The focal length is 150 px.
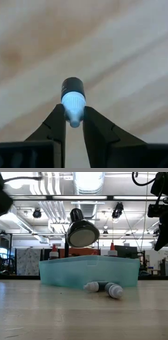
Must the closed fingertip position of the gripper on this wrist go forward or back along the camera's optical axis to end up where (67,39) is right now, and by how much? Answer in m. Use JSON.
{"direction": "forward", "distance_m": 0.041}

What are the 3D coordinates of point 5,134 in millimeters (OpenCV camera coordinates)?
(-101, 66, 181)

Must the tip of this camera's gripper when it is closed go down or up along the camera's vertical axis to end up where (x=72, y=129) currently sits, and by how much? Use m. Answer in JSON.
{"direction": "down", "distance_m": 0.040}

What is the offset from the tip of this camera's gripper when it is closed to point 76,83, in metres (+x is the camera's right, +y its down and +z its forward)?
(0.000, -0.020, 0.006)

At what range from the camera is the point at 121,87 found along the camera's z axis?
0.188m

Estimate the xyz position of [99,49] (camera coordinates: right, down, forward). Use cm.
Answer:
(1.5, -3.6, 16.2)

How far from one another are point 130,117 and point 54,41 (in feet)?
0.459

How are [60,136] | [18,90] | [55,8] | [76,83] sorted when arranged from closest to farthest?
1. [60,136]
2. [76,83]
3. [55,8]
4. [18,90]

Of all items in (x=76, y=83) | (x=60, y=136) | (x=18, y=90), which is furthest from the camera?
(x=18, y=90)

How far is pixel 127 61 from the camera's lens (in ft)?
0.577

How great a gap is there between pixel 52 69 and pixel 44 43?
1.11 inches

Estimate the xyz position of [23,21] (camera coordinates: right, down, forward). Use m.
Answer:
(-0.056, -0.059, 0.134)

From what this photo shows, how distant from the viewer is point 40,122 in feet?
0.604

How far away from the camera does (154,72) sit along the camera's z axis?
0.189m

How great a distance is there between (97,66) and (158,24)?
7.4 centimetres

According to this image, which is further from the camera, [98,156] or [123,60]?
[123,60]

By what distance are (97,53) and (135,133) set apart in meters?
0.133

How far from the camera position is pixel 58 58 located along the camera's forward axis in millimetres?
156

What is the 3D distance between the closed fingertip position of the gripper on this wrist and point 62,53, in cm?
7.1

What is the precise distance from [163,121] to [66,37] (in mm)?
179

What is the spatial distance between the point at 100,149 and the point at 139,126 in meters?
0.168

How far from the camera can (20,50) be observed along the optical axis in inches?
5.66

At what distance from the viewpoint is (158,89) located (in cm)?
20.2

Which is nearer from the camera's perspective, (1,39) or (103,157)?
(103,157)

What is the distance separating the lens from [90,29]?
5.98 inches

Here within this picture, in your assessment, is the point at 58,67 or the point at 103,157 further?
the point at 58,67

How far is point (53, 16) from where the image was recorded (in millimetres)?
139
